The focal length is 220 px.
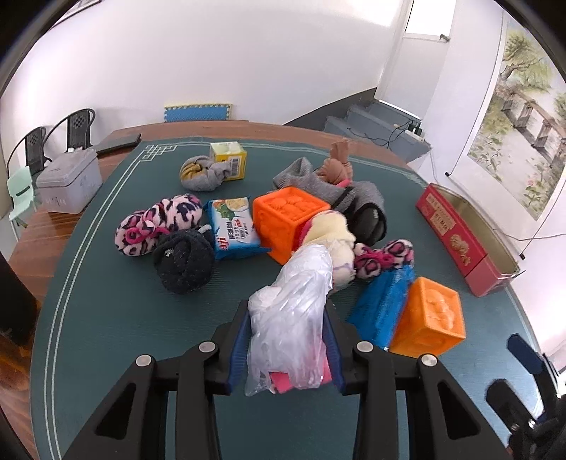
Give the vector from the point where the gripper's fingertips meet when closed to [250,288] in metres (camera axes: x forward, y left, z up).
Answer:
(0.058, 0.031, 0.001)

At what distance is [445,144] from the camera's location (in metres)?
1.11

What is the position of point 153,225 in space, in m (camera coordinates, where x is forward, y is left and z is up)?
(0.163, 0.115, 0.020)

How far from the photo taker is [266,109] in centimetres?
165.9

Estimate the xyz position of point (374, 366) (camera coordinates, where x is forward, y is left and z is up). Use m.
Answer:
(0.063, -0.031, -0.041)

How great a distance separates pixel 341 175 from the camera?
0.31 metres

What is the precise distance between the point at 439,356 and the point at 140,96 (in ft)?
7.18

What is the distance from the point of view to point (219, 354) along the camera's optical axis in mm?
72

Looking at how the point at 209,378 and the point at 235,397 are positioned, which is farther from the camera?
the point at 235,397

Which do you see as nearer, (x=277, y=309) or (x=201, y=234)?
(x=277, y=309)

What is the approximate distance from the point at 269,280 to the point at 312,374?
0.371 feet

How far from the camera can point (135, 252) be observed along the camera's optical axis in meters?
0.17

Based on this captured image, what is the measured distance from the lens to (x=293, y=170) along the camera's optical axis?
0.24 m

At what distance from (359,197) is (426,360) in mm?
216

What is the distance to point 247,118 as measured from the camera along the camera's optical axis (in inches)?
66.05

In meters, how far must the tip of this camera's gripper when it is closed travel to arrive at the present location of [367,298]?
0.09

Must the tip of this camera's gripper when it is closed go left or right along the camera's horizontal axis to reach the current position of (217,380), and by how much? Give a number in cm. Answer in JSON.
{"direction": "left", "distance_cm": 2.3}

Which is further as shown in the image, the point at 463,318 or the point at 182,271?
the point at 463,318

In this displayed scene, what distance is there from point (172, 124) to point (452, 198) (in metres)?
0.76

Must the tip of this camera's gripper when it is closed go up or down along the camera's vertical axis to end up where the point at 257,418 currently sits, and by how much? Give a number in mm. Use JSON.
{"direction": "down", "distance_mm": 80}

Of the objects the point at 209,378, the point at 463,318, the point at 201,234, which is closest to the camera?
the point at 209,378

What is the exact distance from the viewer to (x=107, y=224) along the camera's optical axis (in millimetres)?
197

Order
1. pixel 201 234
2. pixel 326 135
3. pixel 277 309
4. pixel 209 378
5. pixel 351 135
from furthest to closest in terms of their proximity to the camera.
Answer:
1. pixel 351 135
2. pixel 326 135
3. pixel 201 234
4. pixel 277 309
5. pixel 209 378

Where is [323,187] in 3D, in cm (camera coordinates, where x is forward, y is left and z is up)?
(23.5, -4.2, 7.0)

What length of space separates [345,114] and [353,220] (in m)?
2.18

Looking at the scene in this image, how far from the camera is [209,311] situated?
16.4cm

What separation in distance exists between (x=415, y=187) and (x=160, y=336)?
1.993 ft
